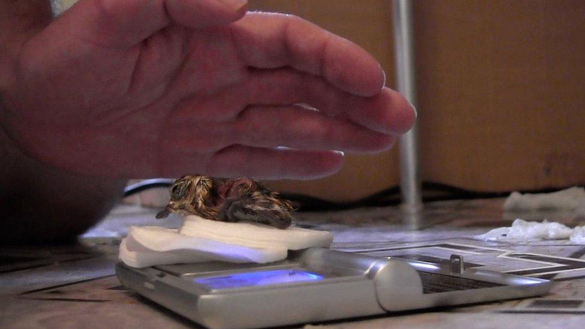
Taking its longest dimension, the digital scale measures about 14 cm.
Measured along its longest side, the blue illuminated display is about 4 cm.
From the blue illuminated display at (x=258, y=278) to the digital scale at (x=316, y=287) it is 4 cm.
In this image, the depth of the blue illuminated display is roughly 42 cm.
